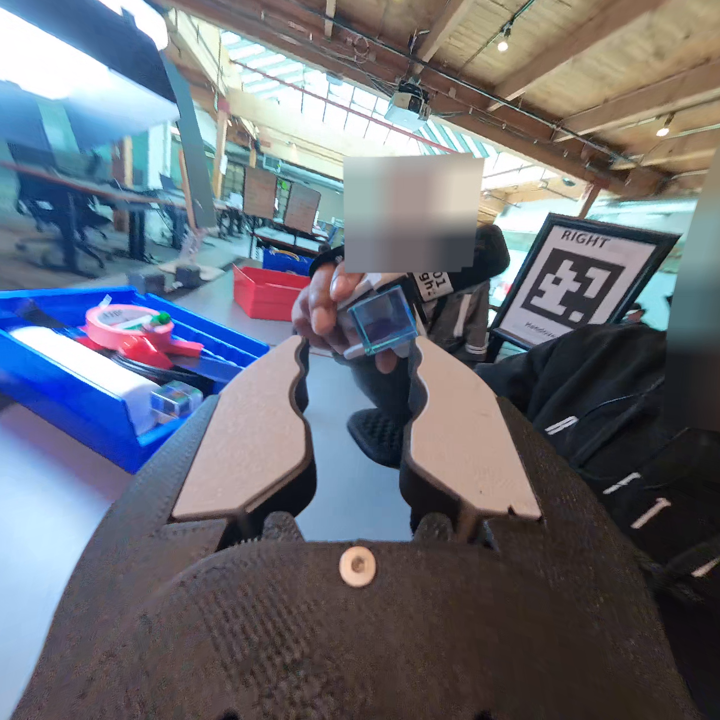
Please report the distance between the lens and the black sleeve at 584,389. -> 37 centimetres
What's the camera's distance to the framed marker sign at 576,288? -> 68 centimetres
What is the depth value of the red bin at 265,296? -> 81 centimetres
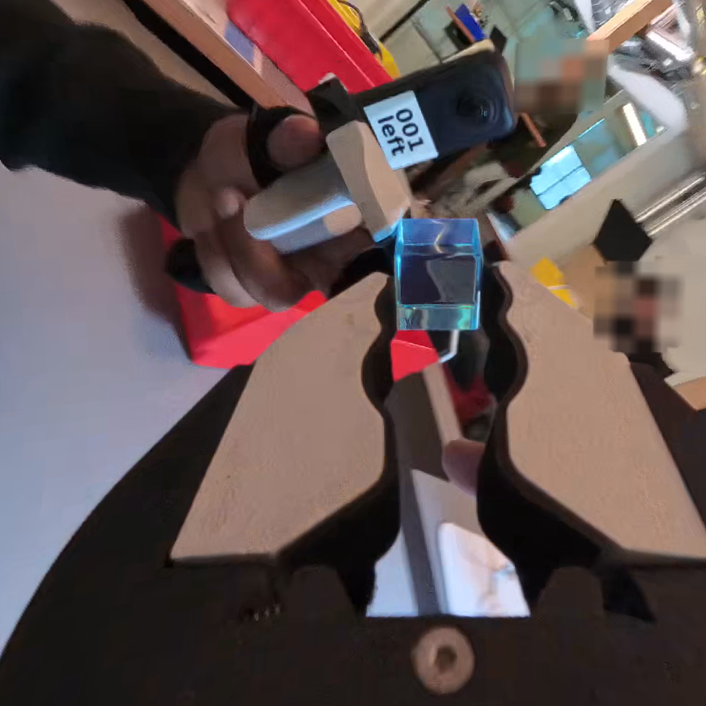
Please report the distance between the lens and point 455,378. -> 213 centimetres
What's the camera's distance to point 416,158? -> 28 centimetres
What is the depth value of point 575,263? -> 218 centimetres
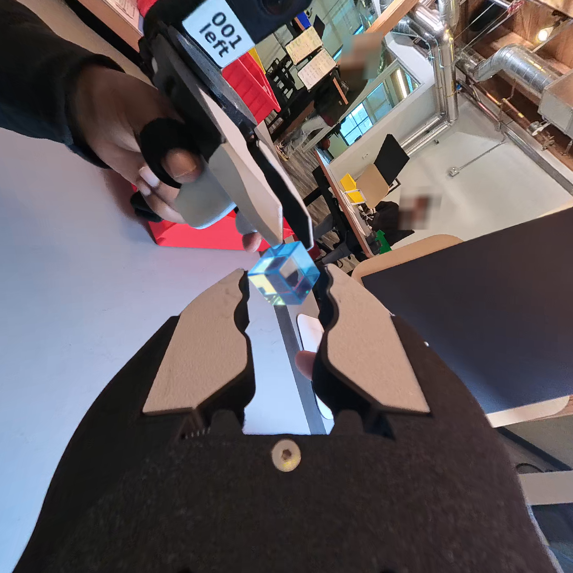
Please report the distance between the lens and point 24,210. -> 25 centimetres
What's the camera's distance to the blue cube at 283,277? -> 12 centimetres
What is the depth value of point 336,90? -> 295 centimetres
